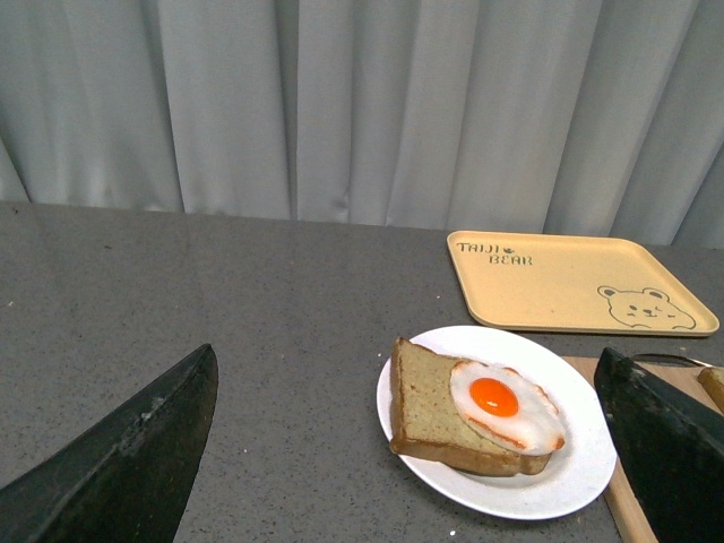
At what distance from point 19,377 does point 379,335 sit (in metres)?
0.36

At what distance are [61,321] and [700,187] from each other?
917 millimetres

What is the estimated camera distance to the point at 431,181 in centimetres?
68.9

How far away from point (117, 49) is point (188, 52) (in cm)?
9.8

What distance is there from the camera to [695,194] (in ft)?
2.30

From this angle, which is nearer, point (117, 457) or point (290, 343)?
point (117, 457)

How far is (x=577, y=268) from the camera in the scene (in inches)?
26.38

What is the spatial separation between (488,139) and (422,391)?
429 mm

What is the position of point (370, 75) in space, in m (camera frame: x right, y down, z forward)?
(0.012, -0.276, 0.613)

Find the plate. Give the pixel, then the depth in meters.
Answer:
[509,500], 0.331 meters

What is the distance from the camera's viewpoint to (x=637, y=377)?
0.280 ft

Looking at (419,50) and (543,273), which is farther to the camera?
(543,273)

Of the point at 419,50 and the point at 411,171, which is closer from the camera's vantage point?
the point at 419,50

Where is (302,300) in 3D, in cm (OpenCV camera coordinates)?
(-7.2, 2.7, 55.9)

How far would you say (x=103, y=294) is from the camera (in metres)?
0.55

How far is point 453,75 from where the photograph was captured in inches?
23.63

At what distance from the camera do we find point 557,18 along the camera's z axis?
1.858ft

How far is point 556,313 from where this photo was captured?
0.57m
